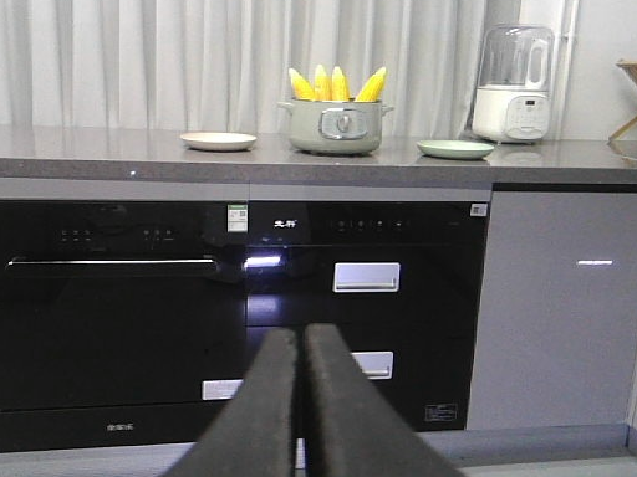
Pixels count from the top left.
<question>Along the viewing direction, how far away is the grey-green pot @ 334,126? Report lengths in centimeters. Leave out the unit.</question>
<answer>152.3</answer>
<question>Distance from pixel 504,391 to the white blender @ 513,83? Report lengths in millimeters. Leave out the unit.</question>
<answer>967</answer>
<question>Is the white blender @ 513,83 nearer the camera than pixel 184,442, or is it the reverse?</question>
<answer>pixel 184,442</answer>
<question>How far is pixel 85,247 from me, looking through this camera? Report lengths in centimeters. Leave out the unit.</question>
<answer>137.1</answer>
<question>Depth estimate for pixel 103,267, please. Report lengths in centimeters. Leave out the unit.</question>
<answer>138.0</answer>
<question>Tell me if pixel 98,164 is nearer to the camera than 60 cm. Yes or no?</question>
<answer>No</answer>
